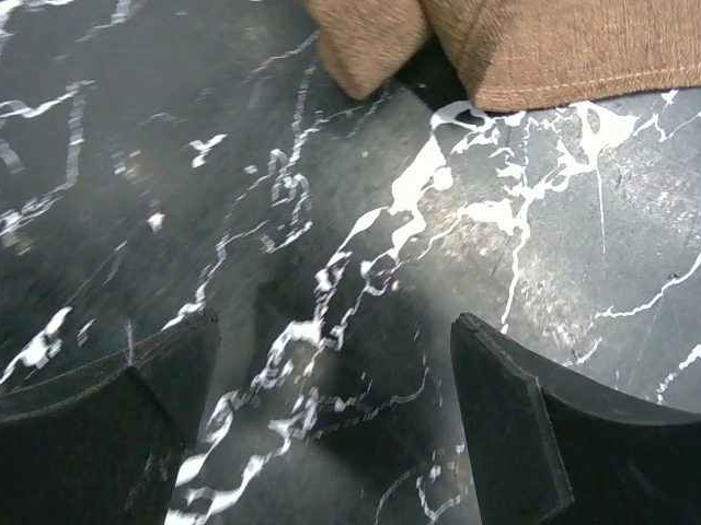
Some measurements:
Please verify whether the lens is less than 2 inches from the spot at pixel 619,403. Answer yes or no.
no
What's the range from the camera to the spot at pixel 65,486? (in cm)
It's about 7.0 centimetres away.
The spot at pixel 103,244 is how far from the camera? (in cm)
19.0 centimetres or so.
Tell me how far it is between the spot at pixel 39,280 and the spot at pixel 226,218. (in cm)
Roughly 8.1 centimetres.
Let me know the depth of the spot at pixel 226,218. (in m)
0.186 metres, roughly.
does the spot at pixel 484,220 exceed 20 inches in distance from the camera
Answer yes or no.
no
